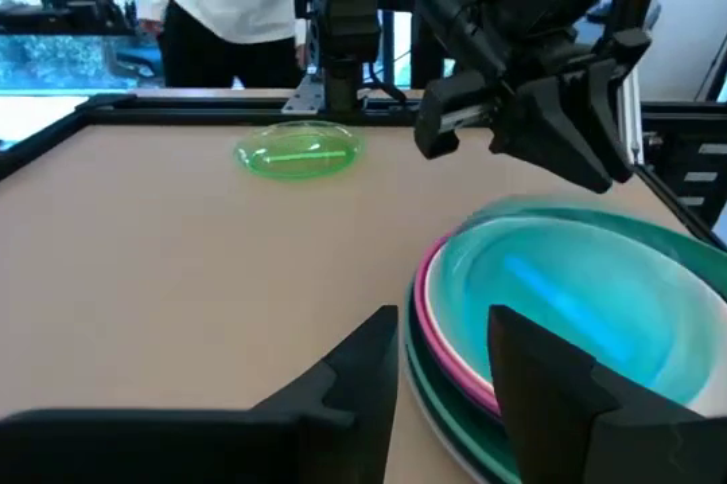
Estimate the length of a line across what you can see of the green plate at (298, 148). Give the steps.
Real size ≈ 15.0 cm
Opposite edges: (234, 149), (360, 149)
Apparent size = 360 − 234 = 126 px
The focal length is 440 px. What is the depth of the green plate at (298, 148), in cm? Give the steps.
Depth = focal length × real size ÷ apparent size = 440 × 15.0 ÷ 126 = 52.4 cm
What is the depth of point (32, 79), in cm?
282.6
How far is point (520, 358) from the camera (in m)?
0.082
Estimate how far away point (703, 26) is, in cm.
274.7
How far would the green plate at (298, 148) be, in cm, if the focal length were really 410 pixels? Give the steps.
Depth = focal length × real size ÷ apparent size = 410 × 15.0 ÷ 126 = 48.8 cm
